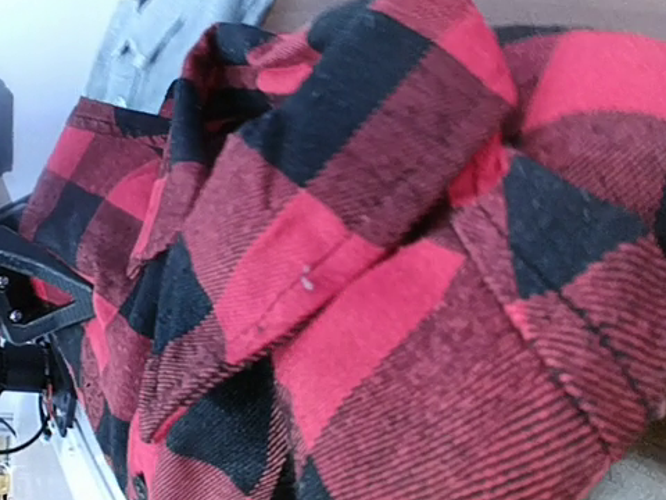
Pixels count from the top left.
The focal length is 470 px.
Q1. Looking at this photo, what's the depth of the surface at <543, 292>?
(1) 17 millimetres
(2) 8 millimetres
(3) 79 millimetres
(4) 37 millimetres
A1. 3

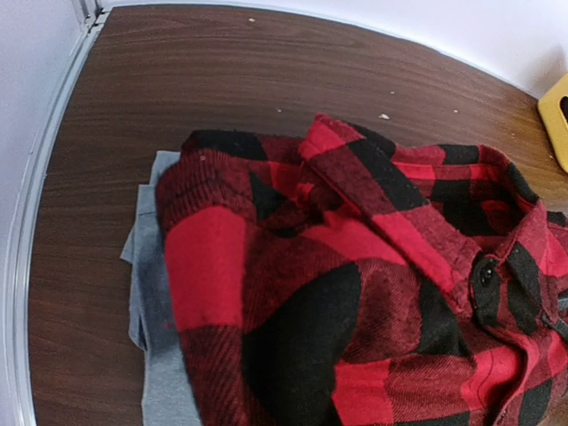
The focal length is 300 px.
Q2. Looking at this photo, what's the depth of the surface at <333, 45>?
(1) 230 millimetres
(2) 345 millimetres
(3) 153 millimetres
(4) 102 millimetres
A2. 2

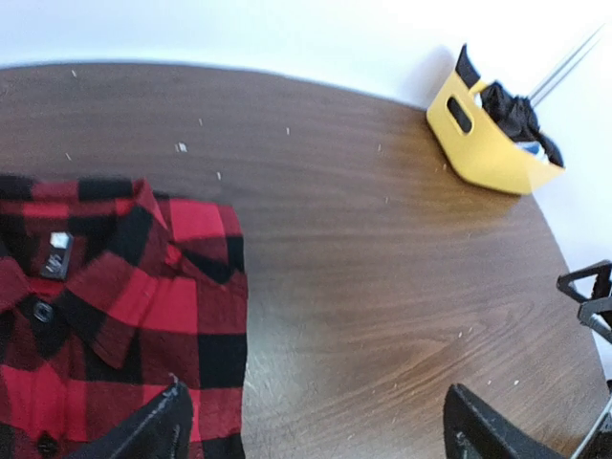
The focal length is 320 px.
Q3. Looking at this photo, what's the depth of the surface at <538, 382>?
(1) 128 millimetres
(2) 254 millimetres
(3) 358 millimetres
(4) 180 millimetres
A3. 3

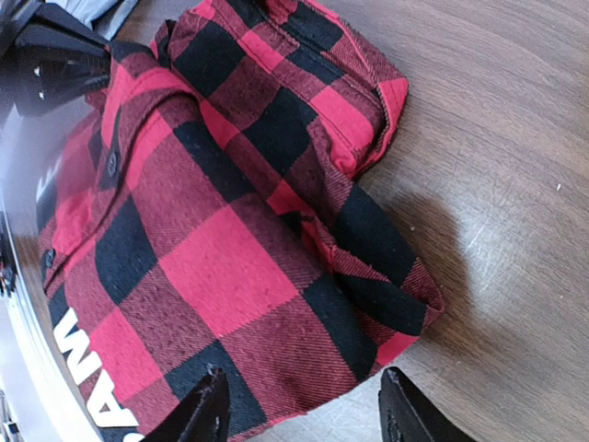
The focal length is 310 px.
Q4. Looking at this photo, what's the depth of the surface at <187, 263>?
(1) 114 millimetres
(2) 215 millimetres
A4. 1

